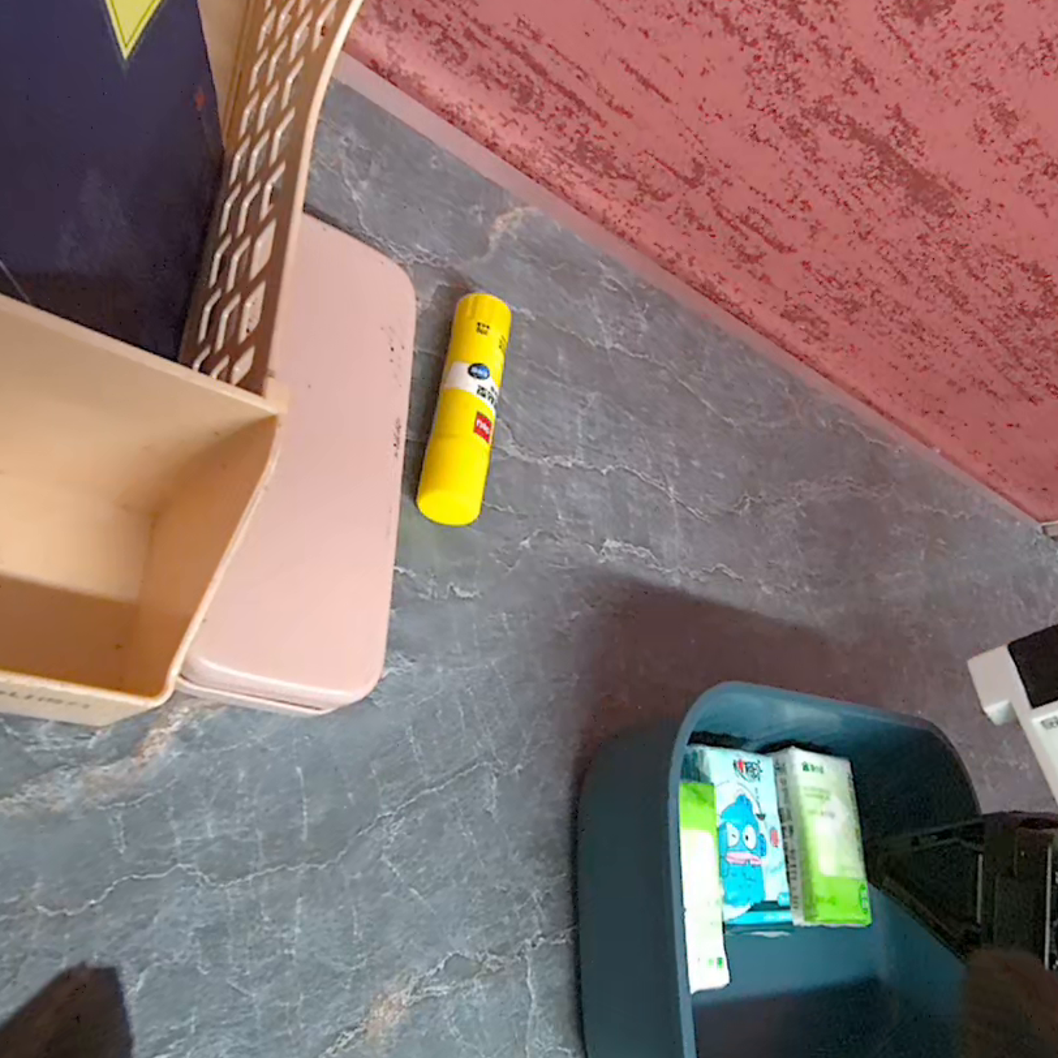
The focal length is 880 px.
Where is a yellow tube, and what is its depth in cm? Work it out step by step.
Pixel: (481, 325)
Edges: (445, 524), (486, 295)
Apparent span = sqrt((486 - 445)^2 + (524 - 295)^2) = 233 px
Real span: about 9.9 cm
Depth = focal length * real span / apparent span = 880 * 9.9 / 233 = 37.4 cm
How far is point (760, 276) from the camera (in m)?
0.572
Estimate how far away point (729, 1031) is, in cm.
38.2
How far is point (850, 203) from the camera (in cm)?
51.4
